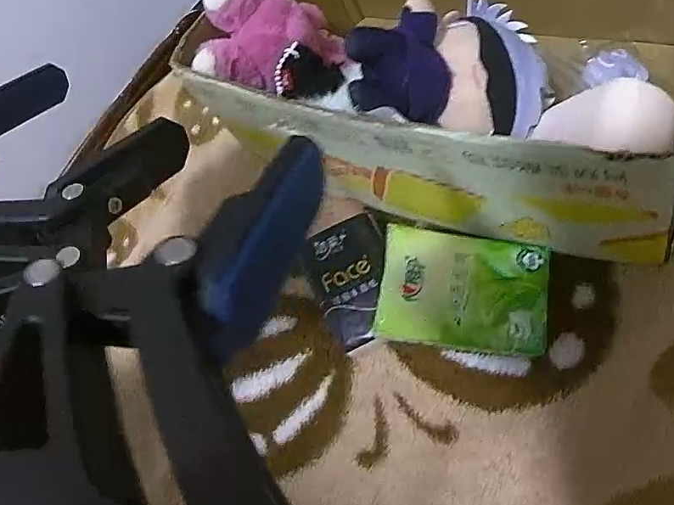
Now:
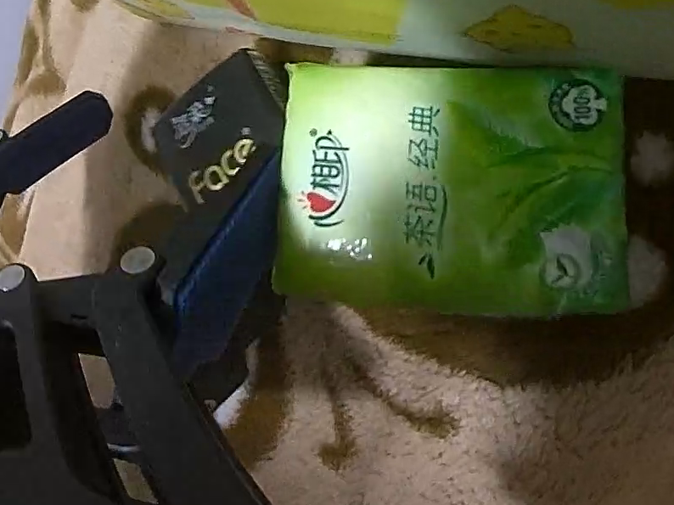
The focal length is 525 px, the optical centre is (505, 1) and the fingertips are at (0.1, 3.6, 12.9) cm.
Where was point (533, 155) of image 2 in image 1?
[508, 279]
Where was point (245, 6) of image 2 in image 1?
[381, 194]
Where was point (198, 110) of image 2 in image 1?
[333, 241]
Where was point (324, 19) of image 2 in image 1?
[422, 208]
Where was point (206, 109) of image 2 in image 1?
[339, 241]
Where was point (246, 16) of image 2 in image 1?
[378, 198]
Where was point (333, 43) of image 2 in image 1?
[416, 218]
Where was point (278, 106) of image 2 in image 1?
[383, 244]
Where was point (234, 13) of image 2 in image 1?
[372, 195]
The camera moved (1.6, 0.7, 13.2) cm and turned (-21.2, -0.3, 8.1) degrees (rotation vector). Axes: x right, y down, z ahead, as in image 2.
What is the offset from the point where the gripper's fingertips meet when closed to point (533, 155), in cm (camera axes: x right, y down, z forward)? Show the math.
Match in image 1: (508, 279)
Lens distortion: too large to triangulate
Estimated depth ~ 10.1 cm
Right of the camera ~ 0.6 cm
Down from the camera ~ 3.1 cm
From the fingertips = (right, down, depth) - fingertips = (0.6, 3.1, 10.1) - (0.1, 3.6, 12.9) = (0.5, -0.5, -2.8) cm
Between the fingers? maybe
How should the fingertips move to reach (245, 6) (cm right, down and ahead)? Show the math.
Match in image 1: (381, 194)
Lens distortion: too large to triangulate
Estimated depth ~ 12.1 cm
Right of the camera ~ -6.6 cm
Down from the camera ~ 0.1 cm
From the fingertips = (right, down, depth) - fingertips = (-6.6, 0.1, 12.1) - (0.1, 3.6, 12.9) = (-6.7, -3.5, -0.8) cm
Between the fingers? no
